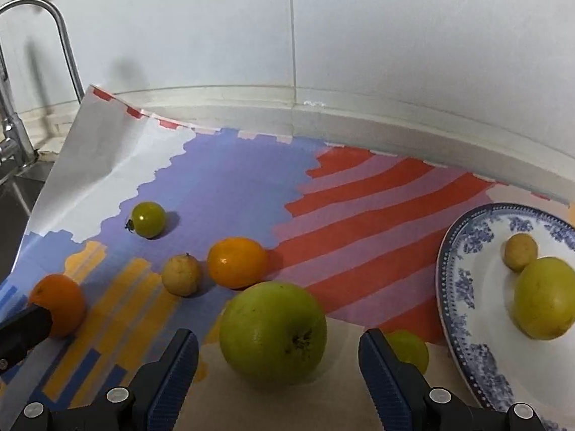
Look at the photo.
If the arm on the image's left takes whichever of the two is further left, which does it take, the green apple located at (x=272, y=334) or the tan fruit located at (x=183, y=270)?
The tan fruit
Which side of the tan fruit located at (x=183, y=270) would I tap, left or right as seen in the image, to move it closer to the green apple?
Left
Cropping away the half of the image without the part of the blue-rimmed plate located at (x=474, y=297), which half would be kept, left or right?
Right
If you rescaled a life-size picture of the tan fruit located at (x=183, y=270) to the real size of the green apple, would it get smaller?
No
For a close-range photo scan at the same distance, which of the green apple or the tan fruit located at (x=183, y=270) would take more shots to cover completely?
The green apple
